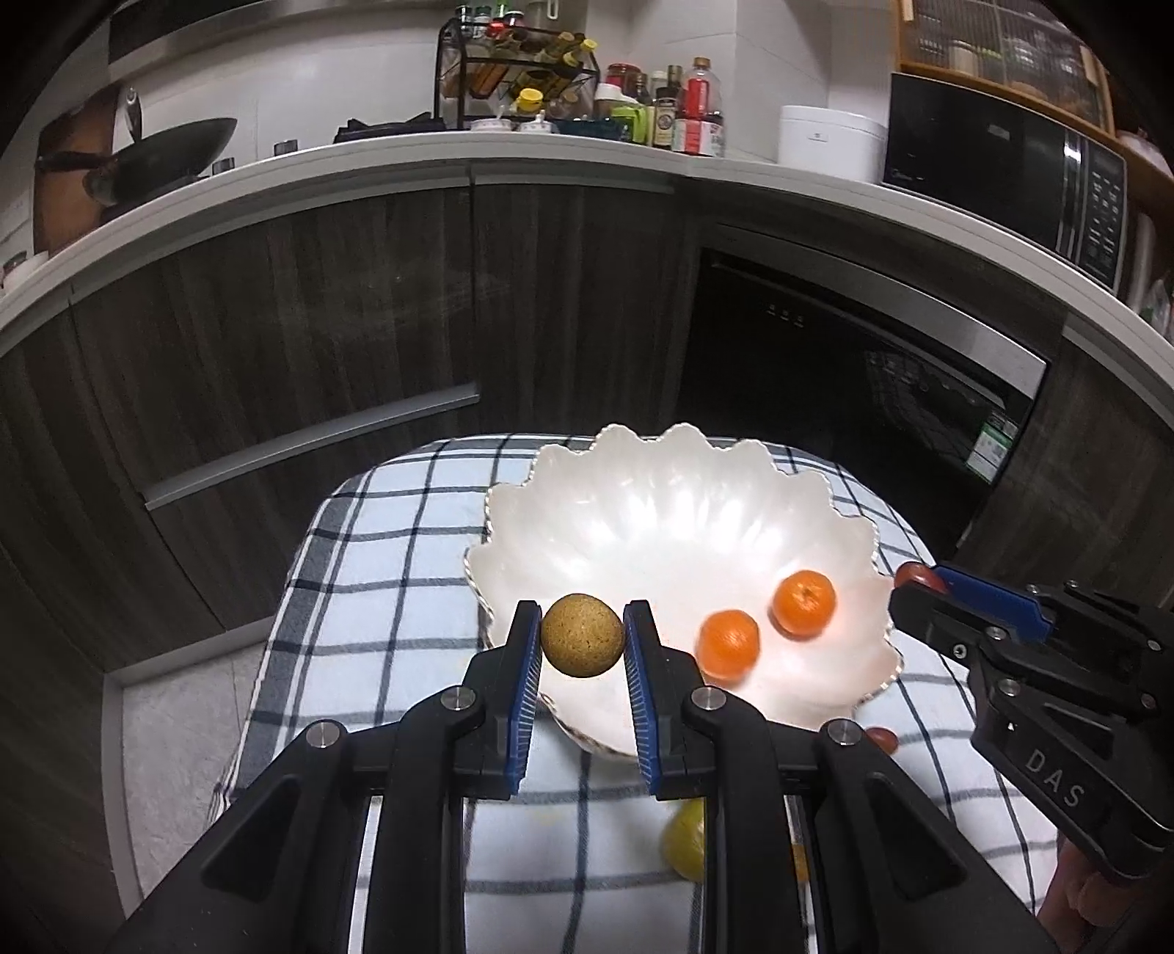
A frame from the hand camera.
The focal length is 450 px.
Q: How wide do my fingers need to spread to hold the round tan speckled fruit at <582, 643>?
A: 0.9 inches
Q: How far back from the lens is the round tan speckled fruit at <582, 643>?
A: 4.2 inches
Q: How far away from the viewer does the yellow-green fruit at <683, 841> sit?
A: 6.2 inches
